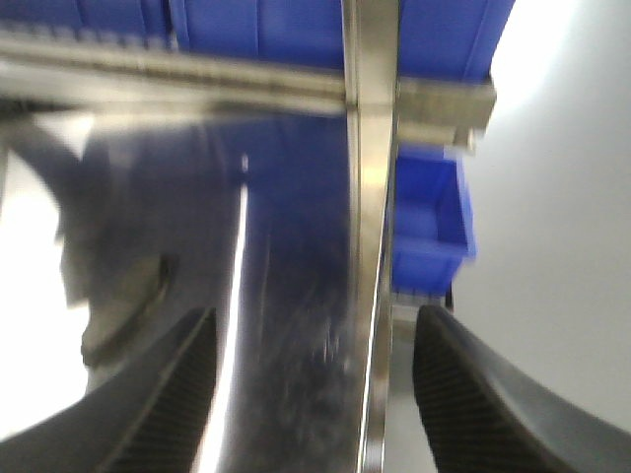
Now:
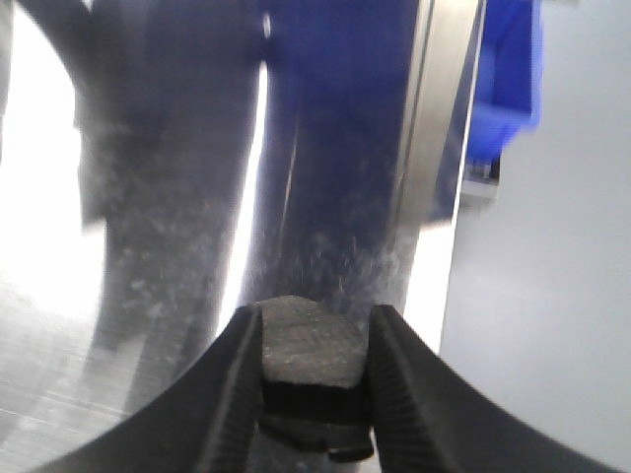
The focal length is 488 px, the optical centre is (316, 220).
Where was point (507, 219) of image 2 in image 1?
hidden
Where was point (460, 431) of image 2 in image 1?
on the gripper
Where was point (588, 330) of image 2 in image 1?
hidden
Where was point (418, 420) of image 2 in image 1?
on the gripper
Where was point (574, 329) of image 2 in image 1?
hidden
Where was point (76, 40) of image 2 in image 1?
[60, 173]
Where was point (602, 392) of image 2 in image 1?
out of view
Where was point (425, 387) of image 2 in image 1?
on the gripper
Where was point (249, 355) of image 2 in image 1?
on the gripper
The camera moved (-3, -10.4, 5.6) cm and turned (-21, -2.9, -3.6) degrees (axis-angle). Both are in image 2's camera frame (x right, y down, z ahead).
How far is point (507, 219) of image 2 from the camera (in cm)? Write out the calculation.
Match in image 1: hidden, so can't triangulate
Estimated depth ~ 114.6 cm
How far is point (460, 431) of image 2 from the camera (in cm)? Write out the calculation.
Match in image 1: it moves with the camera, so can't triangulate
Estimated depth ~ 6.9 cm
